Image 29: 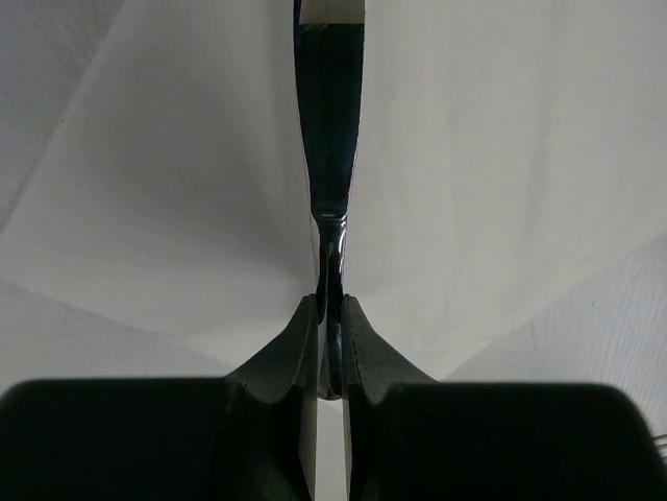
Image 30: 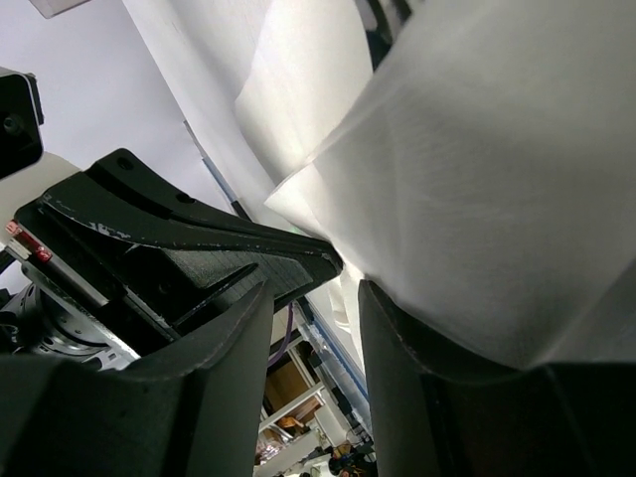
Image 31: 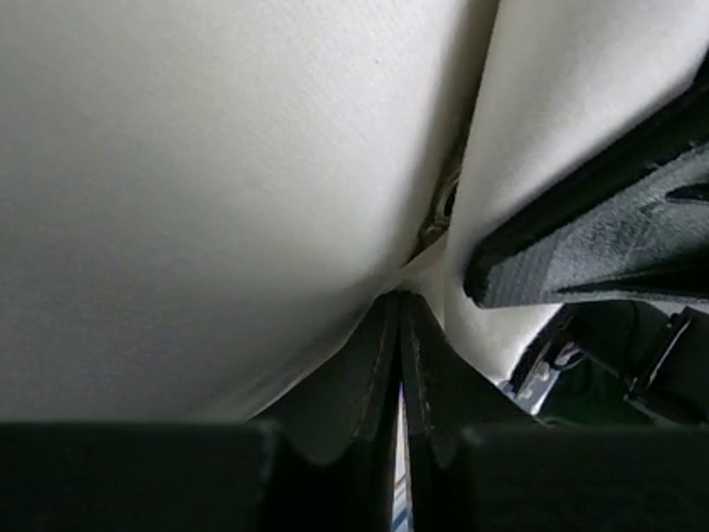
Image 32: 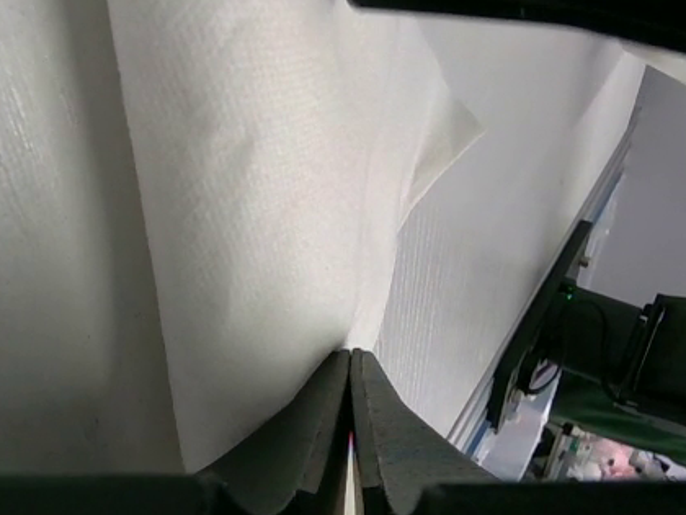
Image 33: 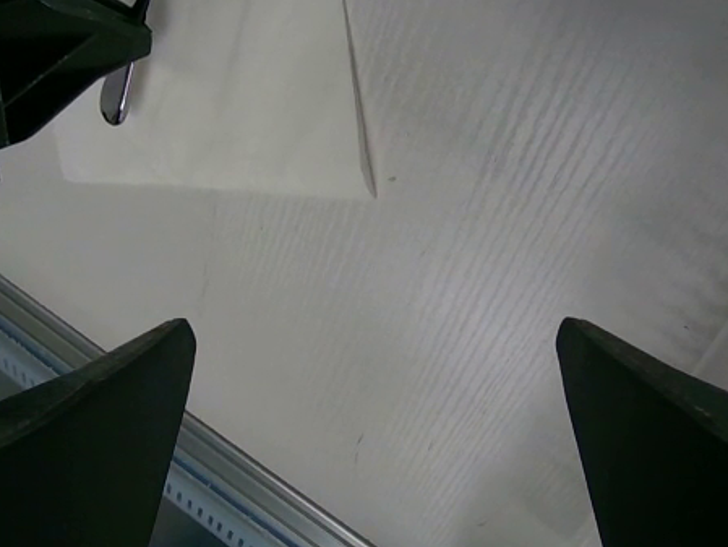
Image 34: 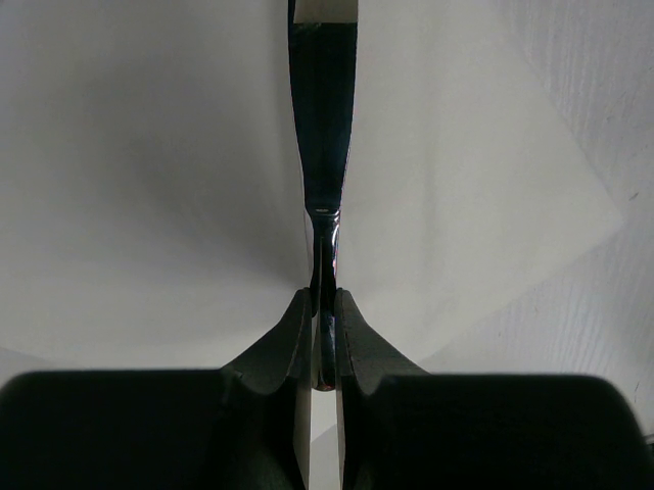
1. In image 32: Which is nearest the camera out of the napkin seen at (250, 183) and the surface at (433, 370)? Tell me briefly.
Should be the napkin seen at (250, 183).
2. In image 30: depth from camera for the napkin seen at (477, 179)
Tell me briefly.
About 6.8 cm from the camera.
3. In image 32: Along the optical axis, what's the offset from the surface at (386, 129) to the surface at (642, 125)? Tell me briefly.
About 52.4 cm further away.
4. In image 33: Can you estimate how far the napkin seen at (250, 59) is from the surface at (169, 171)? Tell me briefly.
Just about 9.0 cm.
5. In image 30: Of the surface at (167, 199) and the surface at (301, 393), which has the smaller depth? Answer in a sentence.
The surface at (167, 199) sits closer.
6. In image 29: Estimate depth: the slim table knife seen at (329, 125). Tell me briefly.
Close to 9.9 cm.
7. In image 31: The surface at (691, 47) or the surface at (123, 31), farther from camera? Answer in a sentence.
The farther one is the surface at (691, 47).
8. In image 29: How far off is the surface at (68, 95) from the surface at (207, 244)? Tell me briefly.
approx 6.0 cm
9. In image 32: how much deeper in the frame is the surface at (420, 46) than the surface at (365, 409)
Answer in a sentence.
That's about 6.2 cm.
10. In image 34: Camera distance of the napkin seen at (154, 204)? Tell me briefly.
Maybe 12.8 cm.
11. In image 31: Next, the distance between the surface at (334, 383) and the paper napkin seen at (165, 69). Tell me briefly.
Roughly 4.7 cm.
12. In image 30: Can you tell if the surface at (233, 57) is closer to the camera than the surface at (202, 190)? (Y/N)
Y
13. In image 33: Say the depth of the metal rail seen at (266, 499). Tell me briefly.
Around 46.0 cm.
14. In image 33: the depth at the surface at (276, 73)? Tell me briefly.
Somewhere near 26.6 cm.
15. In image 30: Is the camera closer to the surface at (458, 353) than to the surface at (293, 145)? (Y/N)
Y
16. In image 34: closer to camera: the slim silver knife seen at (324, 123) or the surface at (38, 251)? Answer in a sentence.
The slim silver knife seen at (324, 123) is nearer.
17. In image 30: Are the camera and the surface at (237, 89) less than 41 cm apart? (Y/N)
Y
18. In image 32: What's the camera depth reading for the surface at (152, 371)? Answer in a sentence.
It's roughly 11.0 cm from the lens.
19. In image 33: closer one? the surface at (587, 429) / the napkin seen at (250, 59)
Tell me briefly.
Closer: the surface at (587, 429)
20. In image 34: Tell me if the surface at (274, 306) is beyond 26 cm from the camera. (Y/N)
N
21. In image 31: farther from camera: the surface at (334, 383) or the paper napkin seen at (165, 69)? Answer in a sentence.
The surface at (334, 383) is more distant.
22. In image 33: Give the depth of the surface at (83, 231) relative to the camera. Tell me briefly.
Approximately 40.2 cm.
